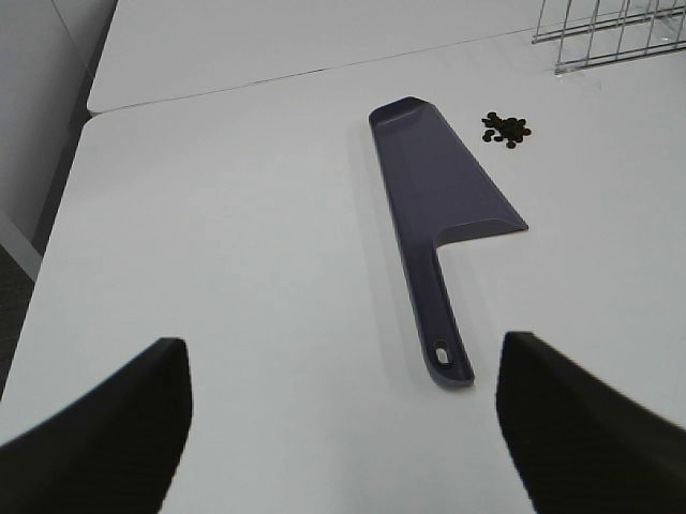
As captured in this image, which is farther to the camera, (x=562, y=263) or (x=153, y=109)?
(x=153, y=109)

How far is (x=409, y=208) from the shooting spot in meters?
0.487

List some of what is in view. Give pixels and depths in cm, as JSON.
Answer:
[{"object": "floor", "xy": [16, 268], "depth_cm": 62.0}, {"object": "dustpan", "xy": [434, 203], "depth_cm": 48.8}, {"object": "beans", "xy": [507, 130], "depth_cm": 54.6}]

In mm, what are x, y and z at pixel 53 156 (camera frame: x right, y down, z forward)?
(-384, -102, 712)

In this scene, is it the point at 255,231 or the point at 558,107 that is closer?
the point at 255,231

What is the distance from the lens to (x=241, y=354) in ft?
1.352

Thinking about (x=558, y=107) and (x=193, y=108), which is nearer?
(x=558, y=107)

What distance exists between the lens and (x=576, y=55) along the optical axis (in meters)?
0.615

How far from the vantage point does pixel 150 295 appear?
0.461 m

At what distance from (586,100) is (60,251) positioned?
55.1 centimetres

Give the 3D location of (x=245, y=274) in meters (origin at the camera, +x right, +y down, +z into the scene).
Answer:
(-0.083, 0.036, 0.464)

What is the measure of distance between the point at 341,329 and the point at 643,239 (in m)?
0.259

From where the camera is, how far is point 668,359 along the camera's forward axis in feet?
1.213

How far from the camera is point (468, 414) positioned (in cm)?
36.0

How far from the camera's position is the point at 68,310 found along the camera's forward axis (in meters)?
0.462

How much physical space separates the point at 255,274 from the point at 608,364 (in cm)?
28.2

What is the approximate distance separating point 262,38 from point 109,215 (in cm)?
33.6

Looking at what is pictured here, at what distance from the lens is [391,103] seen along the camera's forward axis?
57.7 cm
